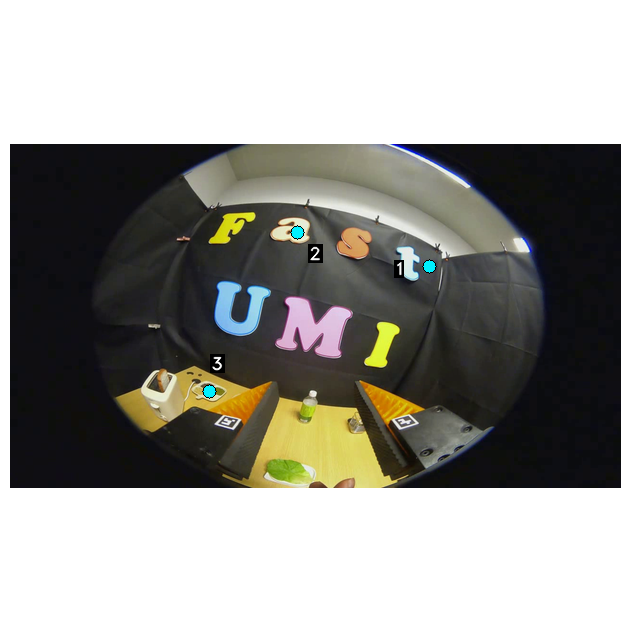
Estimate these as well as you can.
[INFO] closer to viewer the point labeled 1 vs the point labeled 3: the point labeled 3
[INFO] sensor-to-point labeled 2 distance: 74.4 centimetres
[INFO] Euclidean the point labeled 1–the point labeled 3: 154.1 centimetres
